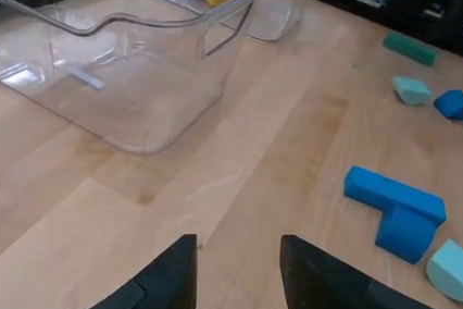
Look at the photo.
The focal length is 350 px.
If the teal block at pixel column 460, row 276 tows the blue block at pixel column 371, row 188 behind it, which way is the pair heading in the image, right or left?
Right.
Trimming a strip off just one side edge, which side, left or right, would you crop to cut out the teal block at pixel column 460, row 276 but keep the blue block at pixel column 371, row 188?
Right.
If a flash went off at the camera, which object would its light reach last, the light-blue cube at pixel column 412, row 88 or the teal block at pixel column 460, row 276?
The light-blue cube.
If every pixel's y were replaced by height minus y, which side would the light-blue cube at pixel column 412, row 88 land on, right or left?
Right.
